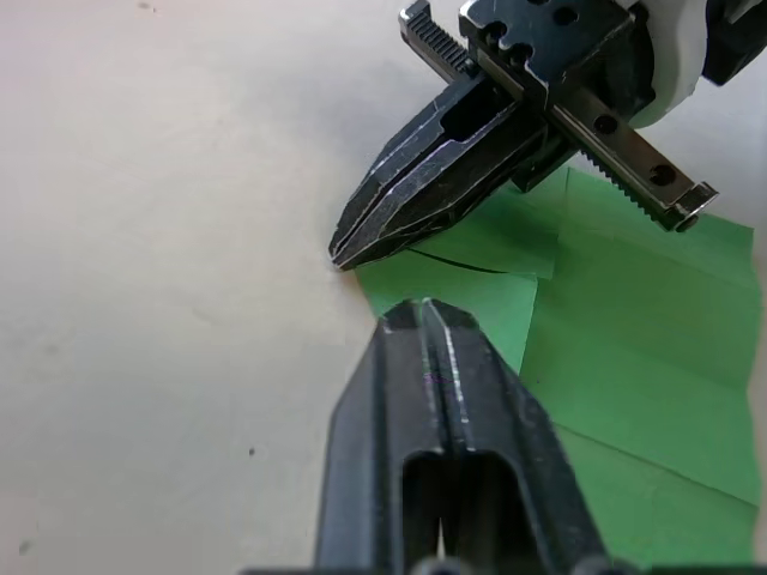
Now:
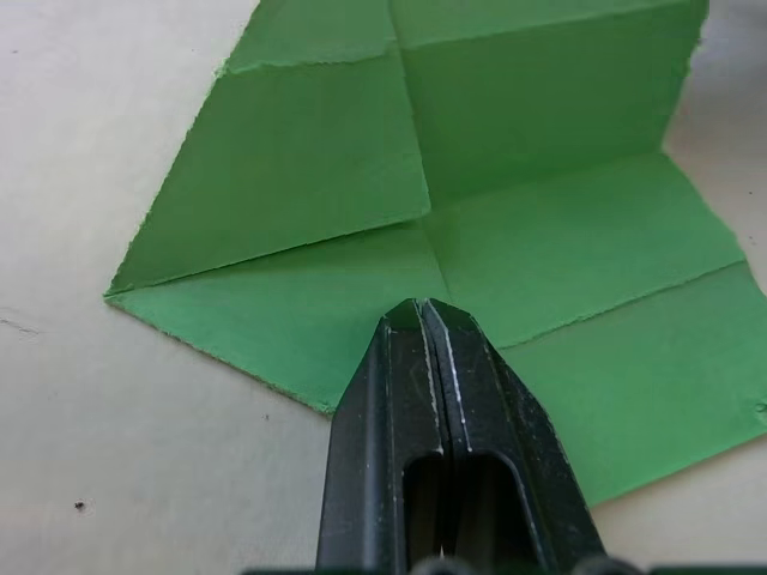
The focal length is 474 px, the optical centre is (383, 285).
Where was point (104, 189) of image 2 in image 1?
[280, 235]
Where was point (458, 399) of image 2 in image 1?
on the gripper
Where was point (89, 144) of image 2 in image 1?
[270, 201]
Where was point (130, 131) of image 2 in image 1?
[298, 196]
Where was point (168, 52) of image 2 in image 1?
[327, 143]
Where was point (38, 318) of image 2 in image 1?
[232, 316]
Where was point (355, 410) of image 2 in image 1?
on the gripper
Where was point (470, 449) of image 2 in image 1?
on the gripper
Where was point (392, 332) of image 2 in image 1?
on the gripper
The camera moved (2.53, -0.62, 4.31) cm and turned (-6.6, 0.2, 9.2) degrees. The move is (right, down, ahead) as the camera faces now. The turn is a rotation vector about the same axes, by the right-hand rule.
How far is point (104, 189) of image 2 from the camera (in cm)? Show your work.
In image 1: (280, 235)
Lens distortion: small
Without the rotation = (280, 235) rotated by (6.6, -0.2, -9.2) degrees = (265, 197)
Disparity in x = 265 − 104 = 161 px
Pixels from centre = 265 − 383 = -118 px
Depth = (focal length × move right − pixels from centre × move ahead) / disparity = (474 × 2.53 − (-118) × 4.31) / 161 = (1199.22 − (-508.58)) / 161 = 1707.8 / 161 = 10.6 cm
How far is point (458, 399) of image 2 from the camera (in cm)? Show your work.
In image 1: it moves with the camera, so can't triangulate
Depth ≈ 6.4 cm
